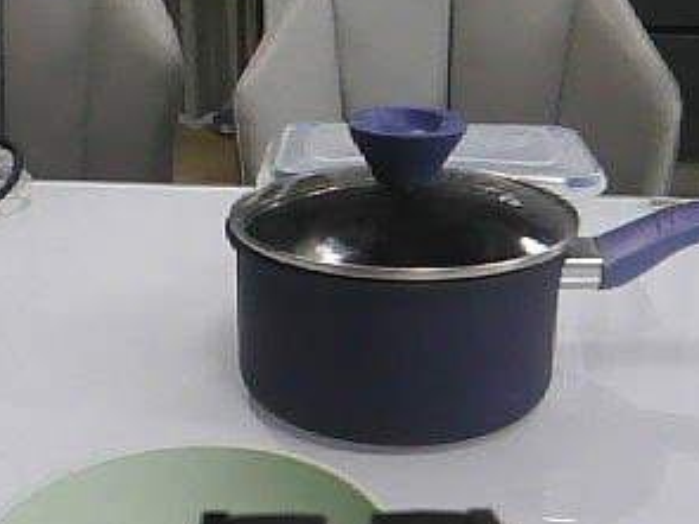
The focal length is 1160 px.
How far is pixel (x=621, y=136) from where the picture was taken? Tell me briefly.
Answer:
Depth: 1314 millimetres.
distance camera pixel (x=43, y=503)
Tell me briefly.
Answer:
Roughly 407 millimetres from the viewpoint.
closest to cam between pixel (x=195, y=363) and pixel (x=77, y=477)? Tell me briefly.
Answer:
Pixel (x=77, y=477) is in front.
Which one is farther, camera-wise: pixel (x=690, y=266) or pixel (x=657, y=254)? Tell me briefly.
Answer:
Pixel (x=690, y=266) is more distant.
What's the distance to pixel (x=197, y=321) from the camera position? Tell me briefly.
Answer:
It's roughly 686 millimetres from the lens.
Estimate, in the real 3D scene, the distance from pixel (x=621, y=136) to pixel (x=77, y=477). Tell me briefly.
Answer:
~1006 millimetres
